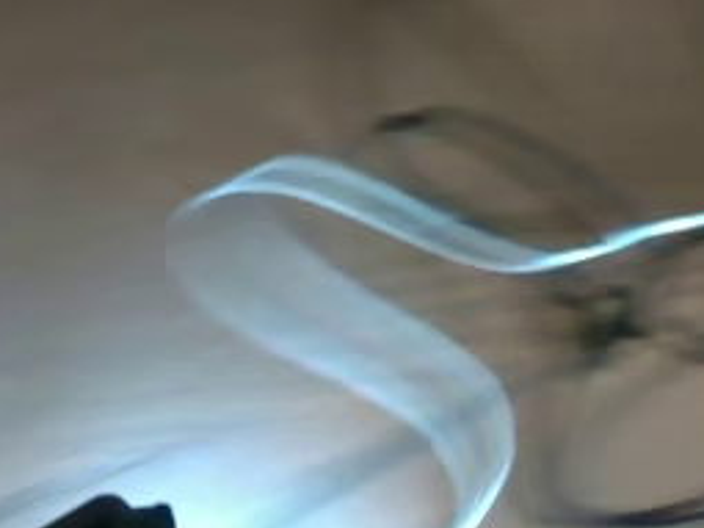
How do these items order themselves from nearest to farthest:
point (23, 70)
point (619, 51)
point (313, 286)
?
point (23, 70)
point (313, 286)
point (619, 51)

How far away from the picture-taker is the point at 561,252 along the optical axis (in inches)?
11.55

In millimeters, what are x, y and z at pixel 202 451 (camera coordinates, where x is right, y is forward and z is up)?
(-41, 269, -53)

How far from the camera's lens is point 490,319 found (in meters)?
0.288

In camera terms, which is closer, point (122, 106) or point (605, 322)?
point (122, 106)

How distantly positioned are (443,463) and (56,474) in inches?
4.34

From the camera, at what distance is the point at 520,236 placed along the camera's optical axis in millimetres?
289

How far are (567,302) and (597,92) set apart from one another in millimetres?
72

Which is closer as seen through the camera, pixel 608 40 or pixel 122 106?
pixel 122 106

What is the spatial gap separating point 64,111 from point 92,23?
0.025 meters

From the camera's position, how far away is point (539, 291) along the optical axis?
29.2cm

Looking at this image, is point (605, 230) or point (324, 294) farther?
point (605, 230)

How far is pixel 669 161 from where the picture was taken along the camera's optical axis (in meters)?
0.301

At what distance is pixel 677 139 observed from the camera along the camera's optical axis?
0.302 metres

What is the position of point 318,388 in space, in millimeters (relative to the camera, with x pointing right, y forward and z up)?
(-9, 276, -37)

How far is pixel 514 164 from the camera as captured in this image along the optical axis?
28.7 cm

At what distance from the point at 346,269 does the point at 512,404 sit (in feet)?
0.234

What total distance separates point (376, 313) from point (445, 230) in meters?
0.034

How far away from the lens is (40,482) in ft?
0.853

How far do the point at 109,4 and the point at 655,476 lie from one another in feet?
0.759

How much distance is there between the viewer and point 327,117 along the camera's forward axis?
0.890 feet

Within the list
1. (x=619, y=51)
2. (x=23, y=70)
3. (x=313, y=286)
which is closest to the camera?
(x=23, y=70)

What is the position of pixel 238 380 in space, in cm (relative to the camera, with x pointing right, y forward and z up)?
(-3.1, 27.1, -3.3)
